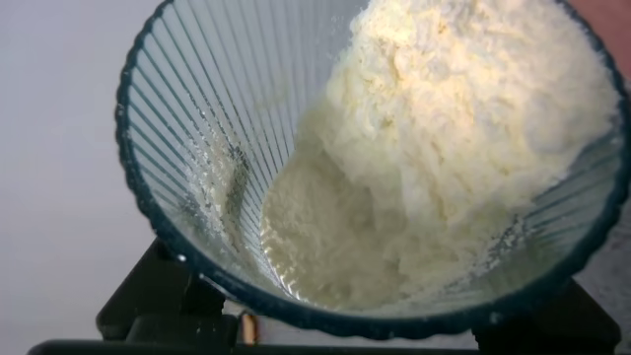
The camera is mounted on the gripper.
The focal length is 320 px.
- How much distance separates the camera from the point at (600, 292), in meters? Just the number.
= 0.185
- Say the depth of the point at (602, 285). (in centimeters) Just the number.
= 18.4
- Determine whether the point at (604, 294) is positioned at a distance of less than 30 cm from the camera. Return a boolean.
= True
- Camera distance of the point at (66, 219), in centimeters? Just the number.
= 28.3
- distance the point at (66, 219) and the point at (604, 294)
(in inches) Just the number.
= 15.9
